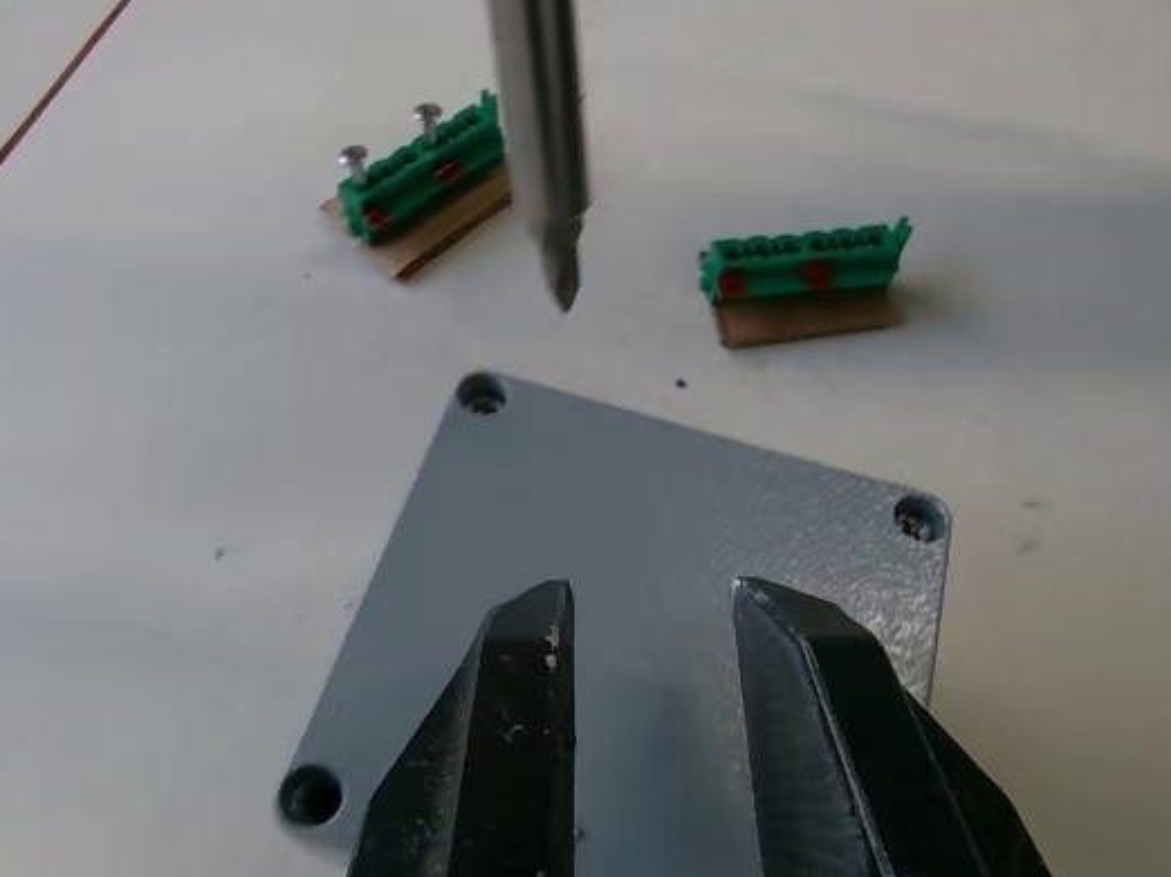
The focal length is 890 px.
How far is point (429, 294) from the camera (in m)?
0.213
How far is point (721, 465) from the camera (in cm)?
13.0
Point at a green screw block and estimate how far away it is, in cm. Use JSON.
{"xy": [420, 173], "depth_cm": 21.1}
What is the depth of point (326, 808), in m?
0.108
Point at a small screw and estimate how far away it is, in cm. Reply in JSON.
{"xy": [425, 113], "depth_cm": 20.4}
